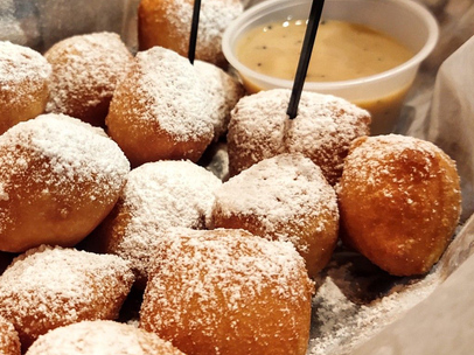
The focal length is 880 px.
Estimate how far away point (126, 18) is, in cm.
33.9
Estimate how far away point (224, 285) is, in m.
0.211
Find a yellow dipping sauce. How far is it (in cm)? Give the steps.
Pixel: (328, 60)
Edges: (244, 36), (408, 88)
Apparent size = sqrt((408 - 244)^2 + (88 - 36)^2) = 172 px
Actual size: about 6.0 cm
Depth = focal length * actual size / apparent size = 880 * 6.0 / 172 = 30.7 cm
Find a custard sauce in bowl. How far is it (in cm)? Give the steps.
Pixel: (342, 48)
Edges: (223, 39), (429, 53)
Apparent size = sqrt((429 - 223)^2 + (53 - 39)^2) = 206 px
Actual size: about 7.3 cm
Depth = focal length * actual size / apparent size = 880 * 7.3 / 206 = 31.2 cm
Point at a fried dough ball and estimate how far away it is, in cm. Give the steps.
Pixel: (231, 305)
Edges: (157, 258), (305, 353)
Apparent size = sqrt((305 - 157)^2 + (353 - 258)^2) = 176 px
Actual size: about 4.2 cm
Depth = focal length * actual size / apparent size = 880 * 4.2 / 176 = 21.0 cm
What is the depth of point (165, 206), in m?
0.243
